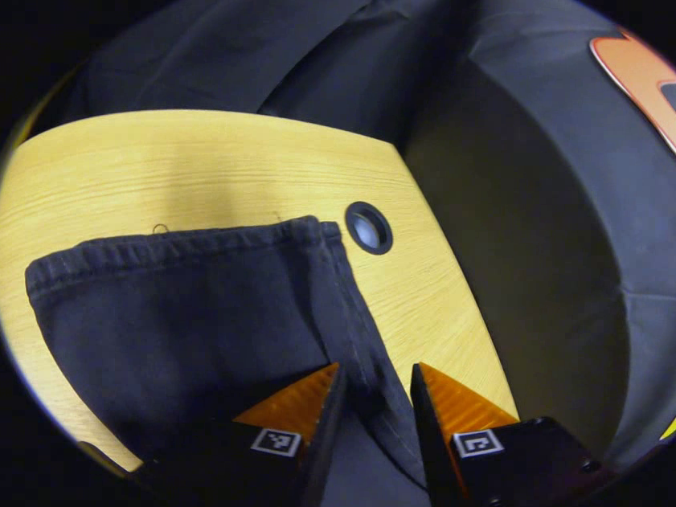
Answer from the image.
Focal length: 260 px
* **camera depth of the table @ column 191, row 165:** 148 mm
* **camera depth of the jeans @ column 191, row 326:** 104 mm
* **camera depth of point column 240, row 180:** 169 mm
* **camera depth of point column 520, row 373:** 237 mm
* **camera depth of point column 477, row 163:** 232 mm
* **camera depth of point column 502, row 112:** 185 mm
